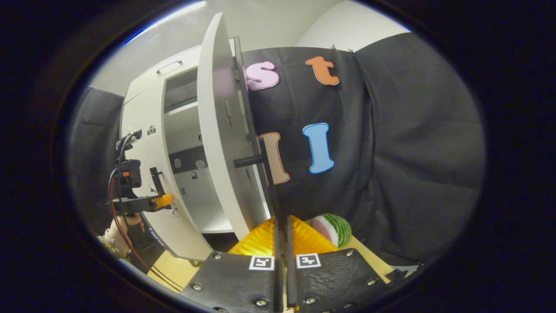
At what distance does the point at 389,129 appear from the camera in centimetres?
46.0

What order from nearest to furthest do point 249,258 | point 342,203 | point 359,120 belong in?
point 249,258
point 359,120
point 342,203

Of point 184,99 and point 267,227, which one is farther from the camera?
point 184,99

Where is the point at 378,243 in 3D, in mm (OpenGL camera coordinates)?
(808, -766, -703)

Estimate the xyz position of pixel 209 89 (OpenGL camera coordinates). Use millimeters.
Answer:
(-49, 56, -77)

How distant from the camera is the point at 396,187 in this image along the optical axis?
502 mm

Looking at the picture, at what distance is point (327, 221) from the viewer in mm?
531

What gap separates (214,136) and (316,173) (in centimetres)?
60.6

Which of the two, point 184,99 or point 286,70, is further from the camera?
point 286,70

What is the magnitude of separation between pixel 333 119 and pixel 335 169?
0.898ft

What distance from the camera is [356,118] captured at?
561mm

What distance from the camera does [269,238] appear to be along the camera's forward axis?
0.091 metres

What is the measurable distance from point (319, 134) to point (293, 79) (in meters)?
0.340

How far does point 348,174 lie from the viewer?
63.8 cm

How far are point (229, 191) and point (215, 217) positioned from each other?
436mm

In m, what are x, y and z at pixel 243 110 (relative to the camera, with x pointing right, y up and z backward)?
(-0.079, 0.124, -0.283)

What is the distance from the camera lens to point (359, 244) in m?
0.448

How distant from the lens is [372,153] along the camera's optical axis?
59.1 centimetres

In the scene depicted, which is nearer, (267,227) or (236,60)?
(267,227)

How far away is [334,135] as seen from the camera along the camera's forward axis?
608 millimetres

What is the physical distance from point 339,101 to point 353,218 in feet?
2.814

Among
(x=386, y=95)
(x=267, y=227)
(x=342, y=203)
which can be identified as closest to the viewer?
(x=267, y=227)

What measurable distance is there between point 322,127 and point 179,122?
0.577m
